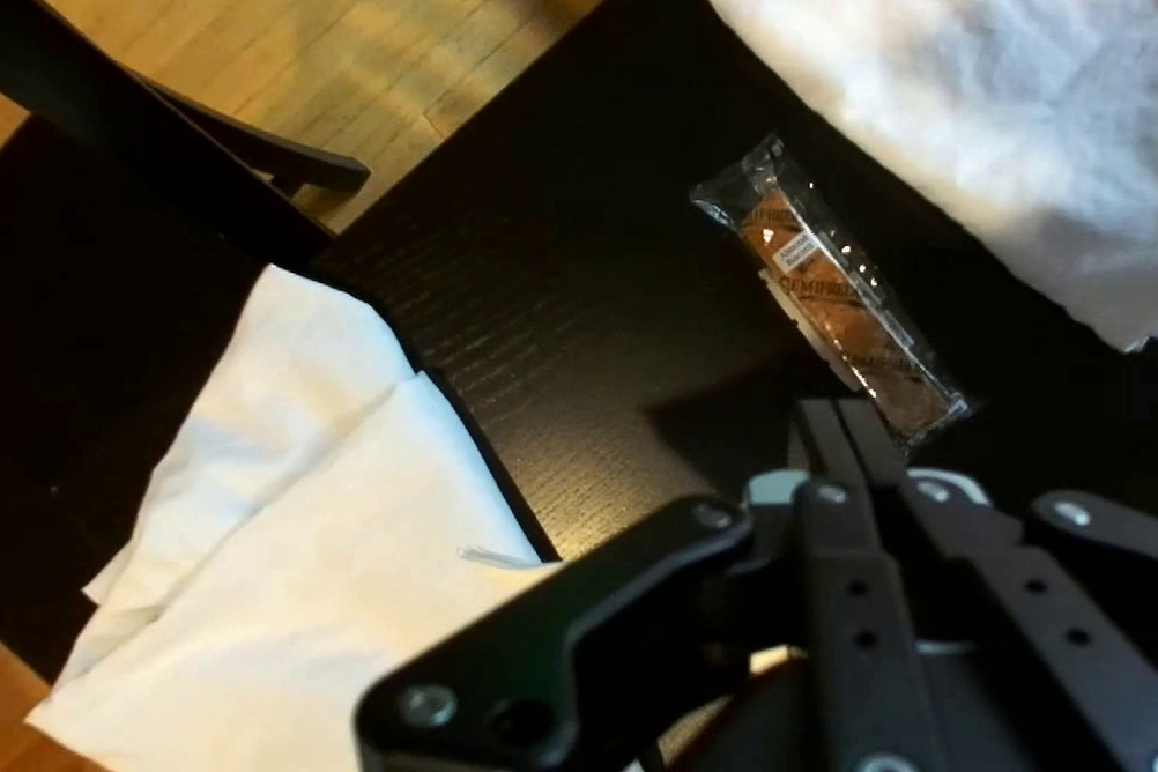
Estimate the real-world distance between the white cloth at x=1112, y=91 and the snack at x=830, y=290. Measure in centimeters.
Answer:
15.0
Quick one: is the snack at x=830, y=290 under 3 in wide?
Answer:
yes
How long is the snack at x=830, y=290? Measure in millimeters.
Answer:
152
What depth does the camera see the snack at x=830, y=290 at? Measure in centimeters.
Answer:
37.8
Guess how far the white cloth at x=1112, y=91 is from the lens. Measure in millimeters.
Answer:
372
